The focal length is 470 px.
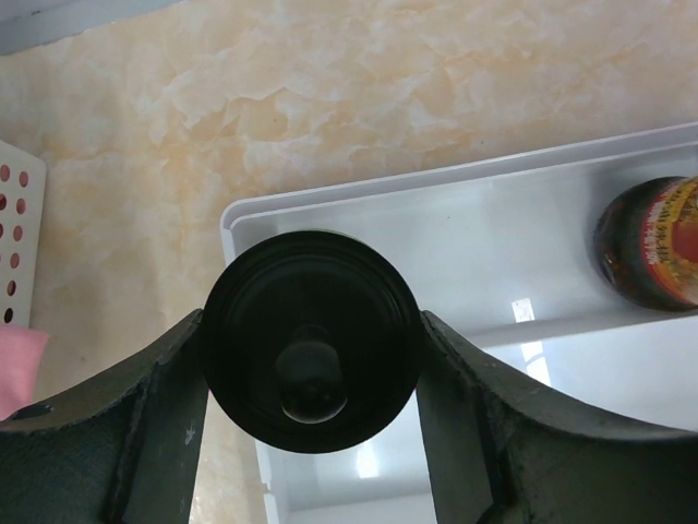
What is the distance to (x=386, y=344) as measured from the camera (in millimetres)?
128

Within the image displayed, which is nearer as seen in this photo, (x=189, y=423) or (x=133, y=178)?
(x=189, y=423)

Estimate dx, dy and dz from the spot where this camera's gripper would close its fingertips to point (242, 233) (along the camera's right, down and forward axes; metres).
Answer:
(-0.042, -0.034, 0.086)

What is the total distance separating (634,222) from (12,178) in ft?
1.01

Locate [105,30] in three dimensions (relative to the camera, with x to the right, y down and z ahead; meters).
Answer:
(-0.144, -0.137, 0.265)

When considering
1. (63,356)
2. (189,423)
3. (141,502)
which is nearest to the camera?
(141,502)

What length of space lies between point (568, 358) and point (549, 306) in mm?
30

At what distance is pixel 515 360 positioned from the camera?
0.26m

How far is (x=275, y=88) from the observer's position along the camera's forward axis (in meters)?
0.27

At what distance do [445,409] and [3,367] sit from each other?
0.586ft

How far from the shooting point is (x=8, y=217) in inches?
9.00

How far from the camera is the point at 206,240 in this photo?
263 mm

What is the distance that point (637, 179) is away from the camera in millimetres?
265

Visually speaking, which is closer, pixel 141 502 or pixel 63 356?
pixel 141 502

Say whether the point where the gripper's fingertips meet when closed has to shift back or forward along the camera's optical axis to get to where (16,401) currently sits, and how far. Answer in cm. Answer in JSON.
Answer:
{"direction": "forward", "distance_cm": 3.3}

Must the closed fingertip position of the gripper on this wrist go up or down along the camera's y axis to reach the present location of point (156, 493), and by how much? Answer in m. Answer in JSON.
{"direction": "down", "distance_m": 0.025}

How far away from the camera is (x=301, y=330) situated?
119 mm

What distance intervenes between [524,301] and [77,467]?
0.24 meters

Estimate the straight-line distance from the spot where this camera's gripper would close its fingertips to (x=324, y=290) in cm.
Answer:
2.8

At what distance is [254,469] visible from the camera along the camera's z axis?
260mm

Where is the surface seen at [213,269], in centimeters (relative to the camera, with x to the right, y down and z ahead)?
(-7.7, 0.4, 26.2)

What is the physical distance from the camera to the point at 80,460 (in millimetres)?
58

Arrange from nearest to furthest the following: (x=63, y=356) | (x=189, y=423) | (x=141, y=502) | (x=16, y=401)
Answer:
(x=141, y=502) → (x=189, y=423) → (x=16, y=401) → (x=63, y=356)

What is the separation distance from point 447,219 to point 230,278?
0.17m

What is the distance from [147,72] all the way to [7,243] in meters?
0.12

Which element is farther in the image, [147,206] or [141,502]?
[147,206]

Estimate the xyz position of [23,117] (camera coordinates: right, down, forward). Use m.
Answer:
(-0.193, -0.086, 0.263)
